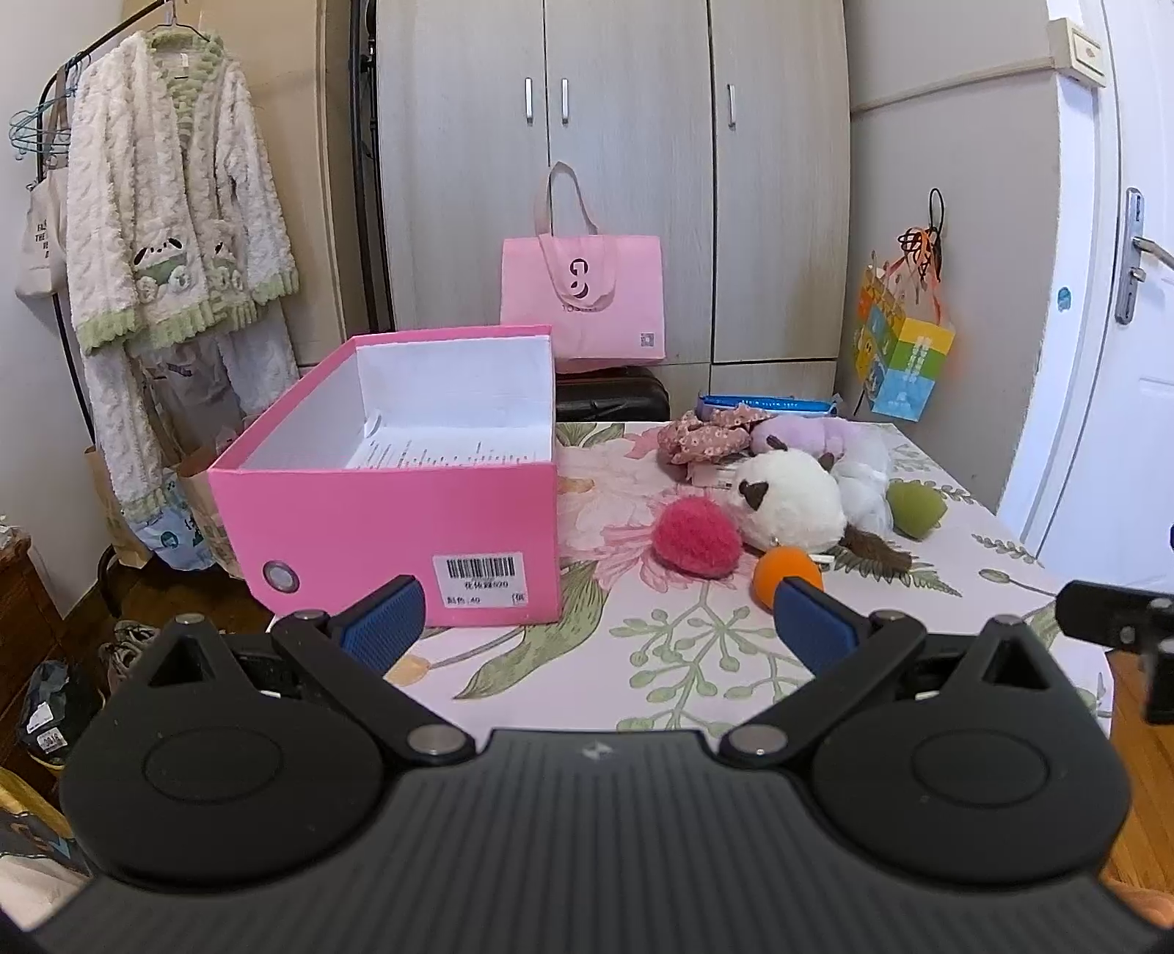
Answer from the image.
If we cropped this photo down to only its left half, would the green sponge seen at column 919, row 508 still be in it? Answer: no
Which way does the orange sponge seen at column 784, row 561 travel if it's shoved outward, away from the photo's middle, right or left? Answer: right
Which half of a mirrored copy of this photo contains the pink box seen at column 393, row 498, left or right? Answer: right
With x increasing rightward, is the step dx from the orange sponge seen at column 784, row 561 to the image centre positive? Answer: no
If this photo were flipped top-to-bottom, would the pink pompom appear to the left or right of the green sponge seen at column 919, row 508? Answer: left
